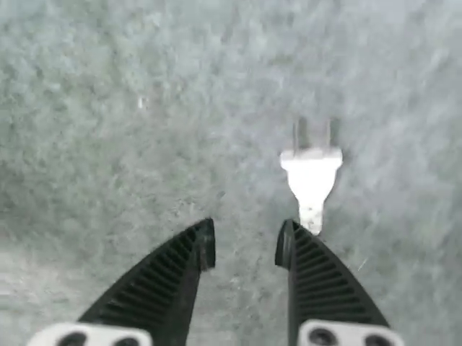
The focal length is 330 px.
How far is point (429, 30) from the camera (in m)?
0.12
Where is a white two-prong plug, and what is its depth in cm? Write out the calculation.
Location: (312, 170)
Endpoints: (280, 162), (335, 180)
Apparent span = sqrt((335 - 280)**2 + (180 - 162)**2) = 58 px
Actual span ~ 2.7 cm
Distance = focal length * actual span / apparent span = 330 * 2.7 / 58 = 15.4 cm
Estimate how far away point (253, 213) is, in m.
0.17
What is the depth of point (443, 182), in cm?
14.9
